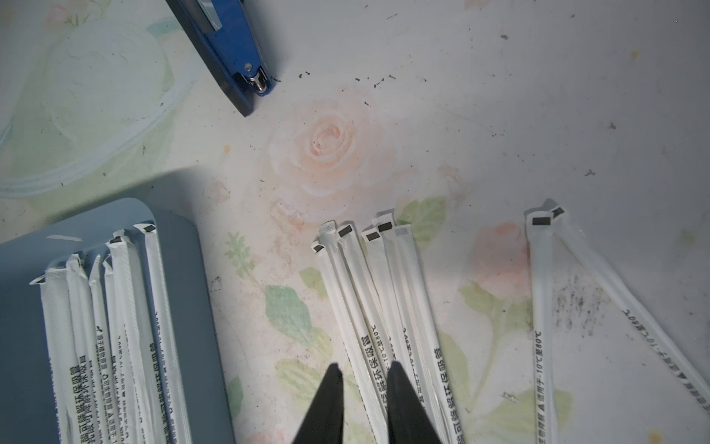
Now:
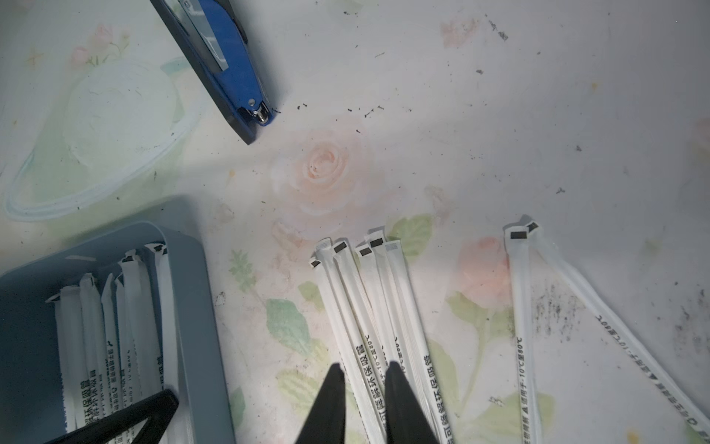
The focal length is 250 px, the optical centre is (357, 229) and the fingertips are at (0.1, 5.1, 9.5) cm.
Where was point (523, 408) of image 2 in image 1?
[539, 405]
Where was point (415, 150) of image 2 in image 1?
[429, 126]
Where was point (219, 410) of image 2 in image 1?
[215, 399]
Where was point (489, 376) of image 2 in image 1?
[503, 371]
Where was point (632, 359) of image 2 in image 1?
[660, 357]
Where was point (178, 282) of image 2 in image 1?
[169, 266]
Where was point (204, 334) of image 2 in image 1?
[199, 321]
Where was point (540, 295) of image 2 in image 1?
[562, 287]
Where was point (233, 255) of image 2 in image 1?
[229, 237]
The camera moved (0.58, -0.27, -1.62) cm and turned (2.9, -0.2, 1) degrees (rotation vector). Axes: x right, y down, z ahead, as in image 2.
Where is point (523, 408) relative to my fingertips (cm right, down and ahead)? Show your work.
In image 1: (539, 405)
Lens distortion: small
Corrected for the turn = (539, 405) rotated by (-2.9, 0.2, -1) degrees = (551, 422)
Shift in x = 551 - 523 = 28 px
Pixels from centre = 551 - 357 = 194 px
Depth = (focal length * move right - pixels from centre * move ahead) / shift = (250 * 0.58 - 194 * (-1.62)) / 28 = (145 - (-314.28)) / 28 = 459.28 / 28 = 16.4 cm
Right of the camera: about 11.0 cm
Down from the camera: about 11.0 cm
Offset = (right, down, depth) - fingertips = (11.0, 11.0, 16.4) - (0.1, 5.1, 9.5) = (10.9, 5.9, 6.9) cm
Between the fingers? no
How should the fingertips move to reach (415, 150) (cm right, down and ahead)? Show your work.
In image 1: (429, 126)
Lens distortion: small
Corrected for the turn = (429, 126) rotated by (-2.9, 0.2, -1) degrees = (427, 139)
Shift in x = 427 - 415 = 12 px
Pixels from centre = 427 - 357 = 70 px
Depth = (focal length * move right - pixels from centre * move ahead) / shift = (250 * 0.58 - 70 * (-1.62)) / 12 = (145 - (-113.4)) / 12 = 258.4 / 12 = 21.5 cm
Right of the camera: about 5.0 cm
Down from the camera: about -6.3 cm
Offset = (right, down, depth) - fingertips = (5.0, -6.3, 21.5) - (0.1, 5.1, 9.5) = (4.9, -11.4, 12.0) cm
Between the fingers? no
